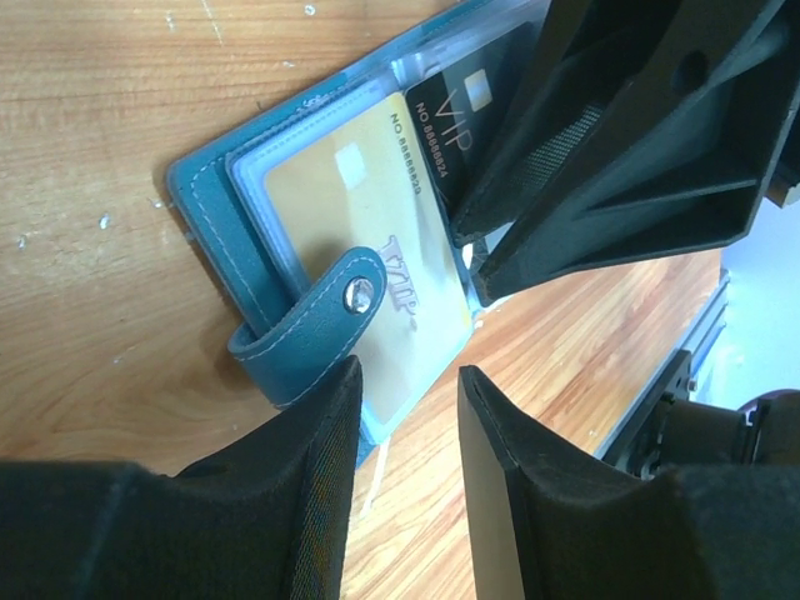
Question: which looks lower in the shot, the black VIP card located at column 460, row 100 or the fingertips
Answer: The fingertips.

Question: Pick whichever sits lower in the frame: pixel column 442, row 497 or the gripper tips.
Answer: Pixel column 442, row 497.

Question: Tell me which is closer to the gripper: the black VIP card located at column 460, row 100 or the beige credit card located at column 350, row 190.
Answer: The beige credit card.

